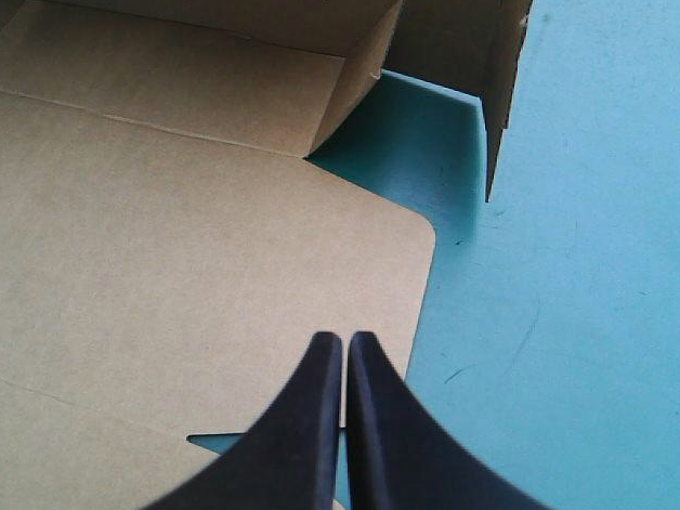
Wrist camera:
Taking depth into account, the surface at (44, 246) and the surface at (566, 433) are 11.9 inches apart.
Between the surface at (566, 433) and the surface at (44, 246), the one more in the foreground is the surface at (566, 433).
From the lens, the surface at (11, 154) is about 13.7 inches away.
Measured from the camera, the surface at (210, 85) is 14.8 inches away.
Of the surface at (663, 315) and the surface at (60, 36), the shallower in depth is the surface at (663, 315).
